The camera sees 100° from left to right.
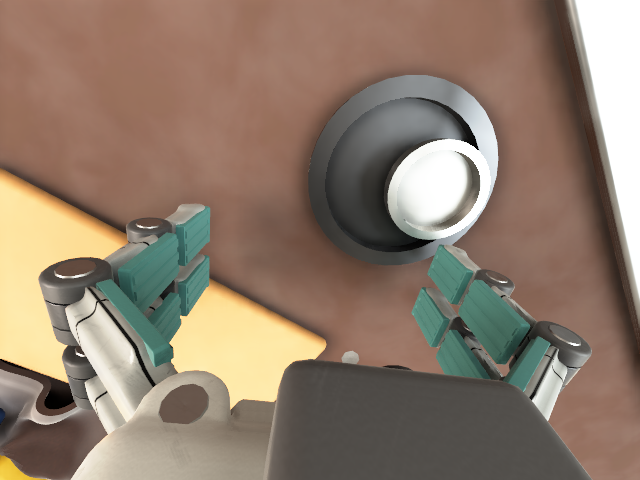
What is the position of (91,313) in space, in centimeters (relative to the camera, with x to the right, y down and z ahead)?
(-5.6, 1.8, 6.6)

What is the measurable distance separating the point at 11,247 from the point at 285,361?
17.6cm

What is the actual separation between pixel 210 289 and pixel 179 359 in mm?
67

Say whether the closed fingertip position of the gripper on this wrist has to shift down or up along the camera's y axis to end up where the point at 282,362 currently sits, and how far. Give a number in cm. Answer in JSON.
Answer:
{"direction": "down", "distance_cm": 7.5}

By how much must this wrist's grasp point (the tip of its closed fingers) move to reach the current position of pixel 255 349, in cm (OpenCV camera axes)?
(-4.6, 6.3, 3.9)

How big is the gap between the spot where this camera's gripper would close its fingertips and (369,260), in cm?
3.2

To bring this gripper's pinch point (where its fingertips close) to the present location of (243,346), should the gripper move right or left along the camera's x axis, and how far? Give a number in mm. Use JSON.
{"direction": "left", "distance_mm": 54}

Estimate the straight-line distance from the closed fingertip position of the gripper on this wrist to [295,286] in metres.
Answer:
0.038

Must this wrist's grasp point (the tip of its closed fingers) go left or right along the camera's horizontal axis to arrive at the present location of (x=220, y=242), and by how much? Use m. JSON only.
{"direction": "left", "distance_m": 0.061}

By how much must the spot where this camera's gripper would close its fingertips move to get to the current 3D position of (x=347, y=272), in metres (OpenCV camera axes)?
(0.017, 0.007, 0.026)

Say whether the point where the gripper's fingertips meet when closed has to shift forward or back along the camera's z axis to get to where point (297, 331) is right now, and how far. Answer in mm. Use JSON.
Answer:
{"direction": "forward", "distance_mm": 35}

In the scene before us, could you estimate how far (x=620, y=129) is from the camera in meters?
0.130

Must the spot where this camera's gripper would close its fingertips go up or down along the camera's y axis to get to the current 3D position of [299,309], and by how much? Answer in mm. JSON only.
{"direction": "down", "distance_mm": 35}

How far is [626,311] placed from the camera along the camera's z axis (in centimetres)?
19.4

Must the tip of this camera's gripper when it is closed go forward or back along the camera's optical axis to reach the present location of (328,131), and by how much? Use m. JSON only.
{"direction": "back", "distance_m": 0.018}

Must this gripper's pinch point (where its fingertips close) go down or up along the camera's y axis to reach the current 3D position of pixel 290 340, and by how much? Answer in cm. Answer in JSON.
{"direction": "down", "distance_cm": 5.6}

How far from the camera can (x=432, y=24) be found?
4.76 inches

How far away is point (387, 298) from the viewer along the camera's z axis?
0.605 feet

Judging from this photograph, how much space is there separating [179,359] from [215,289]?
0.221 ft

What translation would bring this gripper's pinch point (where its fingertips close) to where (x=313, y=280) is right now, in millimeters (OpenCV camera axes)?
(-5, 13, 28)
